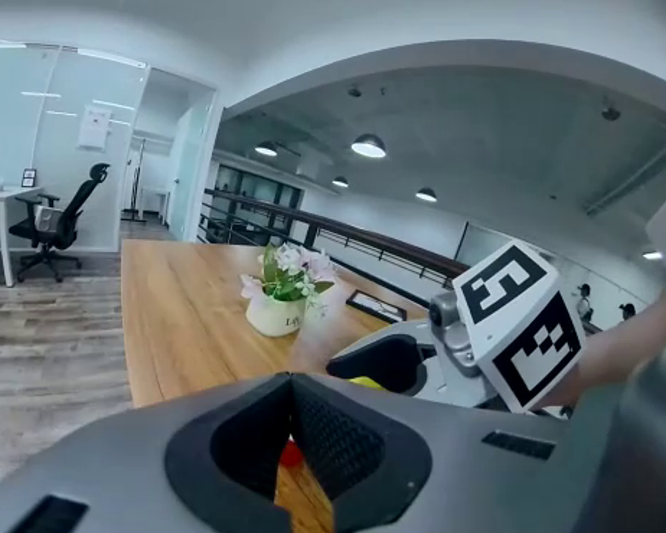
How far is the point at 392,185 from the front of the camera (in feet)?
18.428

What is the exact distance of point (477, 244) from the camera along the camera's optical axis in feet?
17.859

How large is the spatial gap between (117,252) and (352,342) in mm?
3136

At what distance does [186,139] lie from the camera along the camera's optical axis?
9.354 feet

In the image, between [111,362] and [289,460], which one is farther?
[111,362]

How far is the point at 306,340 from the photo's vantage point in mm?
446

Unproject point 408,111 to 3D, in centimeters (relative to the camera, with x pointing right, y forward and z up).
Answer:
(142.2, 340.0, 268.5)

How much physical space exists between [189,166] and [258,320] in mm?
3375

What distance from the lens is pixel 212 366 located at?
280mm

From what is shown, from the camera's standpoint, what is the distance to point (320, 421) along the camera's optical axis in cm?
7.9

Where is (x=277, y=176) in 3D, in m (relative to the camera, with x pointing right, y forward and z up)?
(-1.557, 6.002, 2.679)

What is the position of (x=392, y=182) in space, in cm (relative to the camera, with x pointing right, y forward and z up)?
(161.5, 562.0, 220.1)

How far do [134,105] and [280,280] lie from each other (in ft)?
10.182

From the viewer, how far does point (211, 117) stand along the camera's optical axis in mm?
2307

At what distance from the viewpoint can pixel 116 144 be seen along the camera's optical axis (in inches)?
61.12

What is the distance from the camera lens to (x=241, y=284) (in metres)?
0.585

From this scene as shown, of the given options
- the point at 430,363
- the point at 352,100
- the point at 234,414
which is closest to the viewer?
the point at 234,414

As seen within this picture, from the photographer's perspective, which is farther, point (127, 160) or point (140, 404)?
point (127, 160)

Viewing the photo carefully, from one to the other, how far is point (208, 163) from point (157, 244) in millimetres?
2558

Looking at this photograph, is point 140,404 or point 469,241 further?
point 469,241

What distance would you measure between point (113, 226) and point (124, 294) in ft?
8.961

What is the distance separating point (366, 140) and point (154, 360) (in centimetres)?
354.6

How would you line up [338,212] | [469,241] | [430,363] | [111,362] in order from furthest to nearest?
[338,212] → [469,241] → [111,362] → [430,363]
